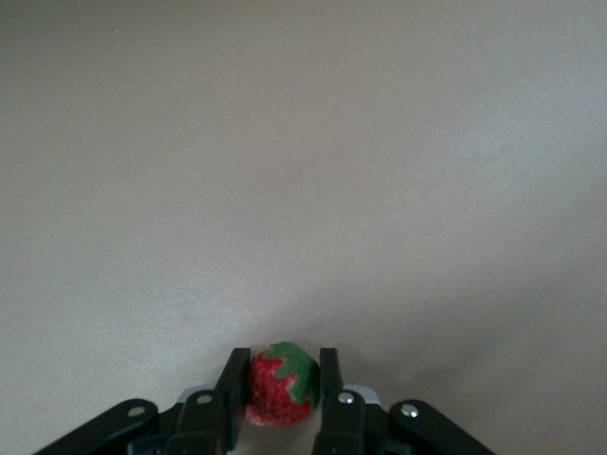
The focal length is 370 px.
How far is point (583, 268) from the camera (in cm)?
18.6
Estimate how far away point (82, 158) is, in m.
0.189
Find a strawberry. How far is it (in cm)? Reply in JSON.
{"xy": [283, 374], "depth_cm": 13.9}
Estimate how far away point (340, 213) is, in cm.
18.7
